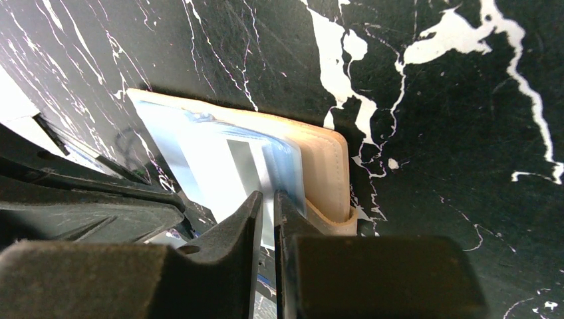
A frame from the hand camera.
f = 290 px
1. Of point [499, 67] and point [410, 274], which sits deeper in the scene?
point [499, 67]
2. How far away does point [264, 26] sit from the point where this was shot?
9.8 centimetres
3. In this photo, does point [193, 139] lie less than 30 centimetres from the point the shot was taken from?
yes
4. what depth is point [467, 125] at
7.9 centimetres
